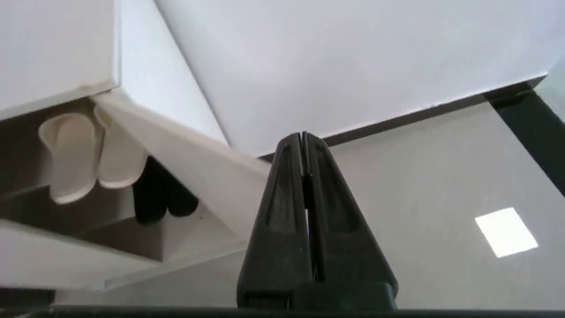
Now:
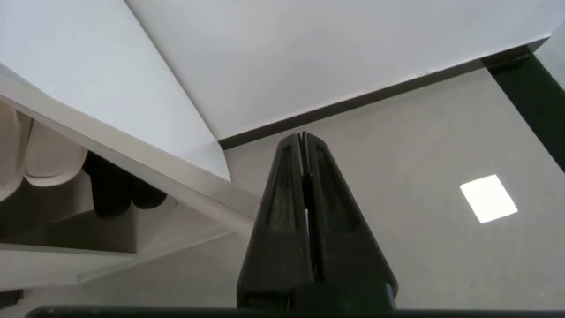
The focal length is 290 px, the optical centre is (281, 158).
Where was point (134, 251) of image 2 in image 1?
[161, 259]
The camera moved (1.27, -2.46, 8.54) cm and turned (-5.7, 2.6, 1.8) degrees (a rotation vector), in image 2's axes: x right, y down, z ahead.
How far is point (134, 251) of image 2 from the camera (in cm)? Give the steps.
In image 1: (161, 259)
Lens distortion: small
Corrected for the turn = (161, 259) rotated by (5.7, -2.6, -1.8) degrees = (152, 233)
Disparity in x = 152 - 134 = 18 px
Pixels from centre = 152 - 281 = -129 px
Depth = (focal length · move right - pixels from centre · move ahead) / disparity = (290 · 1.27 - (-129) · 8.54) / 18 = (368.3 - (-1101.66)) / 18 = 1469.96 / 18 = 81.7 cm
